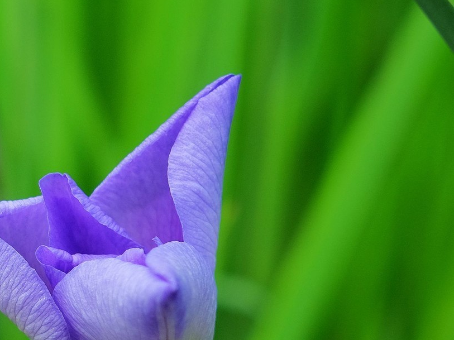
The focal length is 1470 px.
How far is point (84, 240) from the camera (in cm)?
21.7
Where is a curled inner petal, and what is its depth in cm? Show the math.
Position in the image: (79, 220)
Endpoints: (39, 183), (116, 254)
Apparent size = sqrt((116 - 39)^2 + (254 - 183)^2) = 105 px
Actual size ≈ 1.5 cm
Distance = focal length * actual size / apparent size = 1470 * 1.5 / 105 = 21.0 cm
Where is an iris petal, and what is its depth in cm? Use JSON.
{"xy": [1, 282], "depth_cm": 19.5}
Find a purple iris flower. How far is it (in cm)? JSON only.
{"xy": [103, 260], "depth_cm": 19.3}
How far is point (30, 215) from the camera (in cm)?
21.3
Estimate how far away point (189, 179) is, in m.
0.200
